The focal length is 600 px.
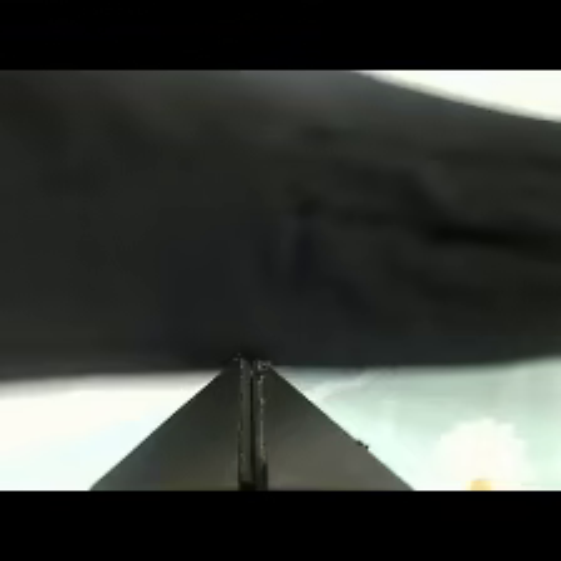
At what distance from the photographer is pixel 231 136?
31.8cm

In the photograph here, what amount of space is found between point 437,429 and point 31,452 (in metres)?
0.247

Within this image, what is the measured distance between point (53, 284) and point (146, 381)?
0.211 feet

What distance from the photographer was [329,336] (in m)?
0.348

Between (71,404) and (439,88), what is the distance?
0.985 ft

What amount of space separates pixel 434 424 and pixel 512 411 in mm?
74

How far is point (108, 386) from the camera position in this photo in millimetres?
285

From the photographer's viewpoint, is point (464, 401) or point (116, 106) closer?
point (116, 106)

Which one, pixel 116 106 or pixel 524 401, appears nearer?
pixel 116 106

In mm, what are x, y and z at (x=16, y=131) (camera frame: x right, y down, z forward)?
(-108, -70, 266)

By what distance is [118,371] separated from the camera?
0.287 m

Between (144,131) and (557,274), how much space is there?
31.4 centimetres

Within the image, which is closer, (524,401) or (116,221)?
(116,221)

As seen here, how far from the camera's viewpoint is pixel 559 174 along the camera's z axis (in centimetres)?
43.4

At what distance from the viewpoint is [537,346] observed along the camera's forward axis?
1.425 feet

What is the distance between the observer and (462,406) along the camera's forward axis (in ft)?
1.309

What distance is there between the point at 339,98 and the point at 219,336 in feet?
0.517

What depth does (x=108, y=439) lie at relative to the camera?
284 millimetres

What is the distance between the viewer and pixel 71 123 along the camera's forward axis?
278 mm

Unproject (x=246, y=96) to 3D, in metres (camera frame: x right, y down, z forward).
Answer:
(-0.008, -0.105, 0.324)

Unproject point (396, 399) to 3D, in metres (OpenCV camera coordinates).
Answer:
(0.084, 0.068, 0.372)
